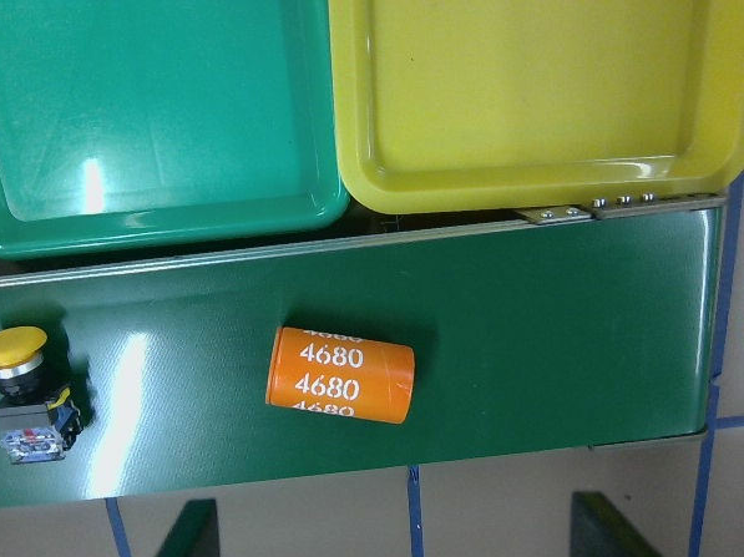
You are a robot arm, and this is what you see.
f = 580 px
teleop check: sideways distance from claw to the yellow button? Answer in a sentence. Relative to the jaws, the side-to-side position of the yellow button is 20.4 cm to the left.
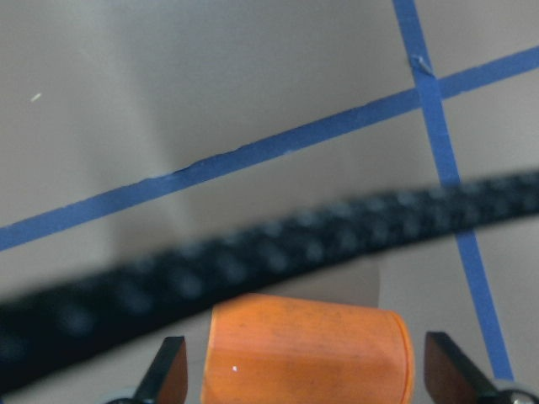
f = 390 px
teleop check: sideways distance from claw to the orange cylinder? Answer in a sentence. Relative to the jaws, the side-to-side position of the orange cylinder is 0.9 cm to the left.
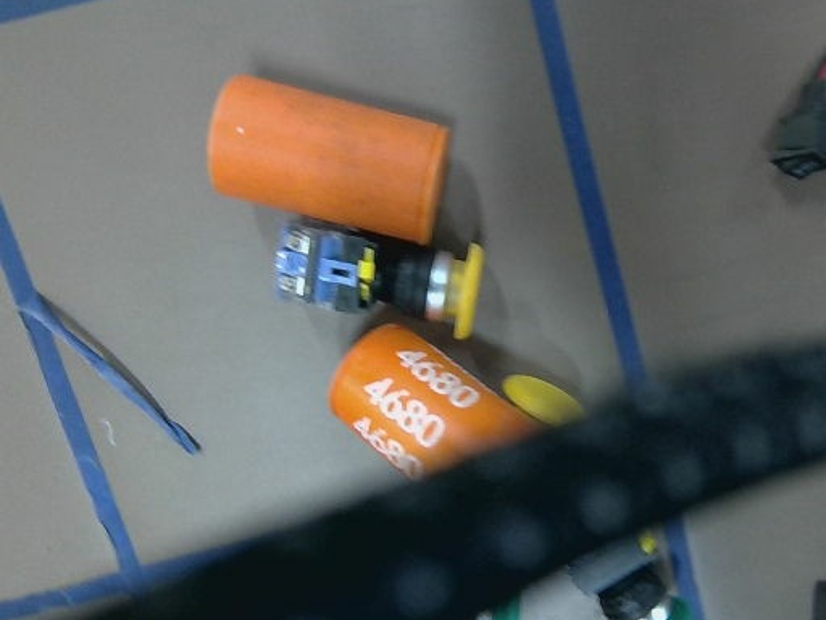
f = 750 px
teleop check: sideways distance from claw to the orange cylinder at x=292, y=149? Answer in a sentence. Relative to the jaws, the side-to-side position of the orange cylinder at x=292, y=149 is 9.4 cm to the left.
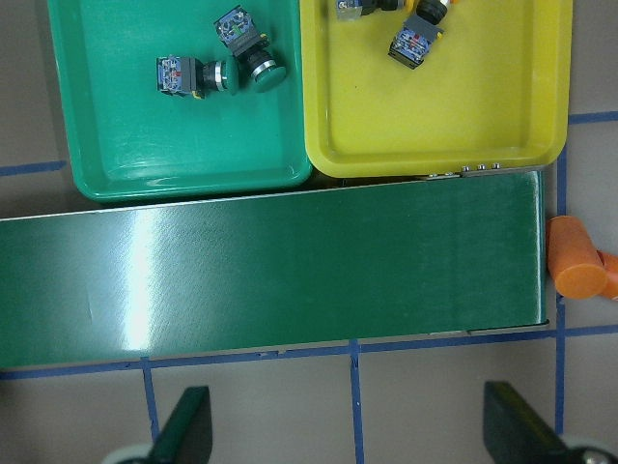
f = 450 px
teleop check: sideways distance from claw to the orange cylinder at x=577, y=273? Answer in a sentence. Relative to the jaws, the side-to-side position of the orange cylinder at x=577, y=273 is 24.0 cm to the right.
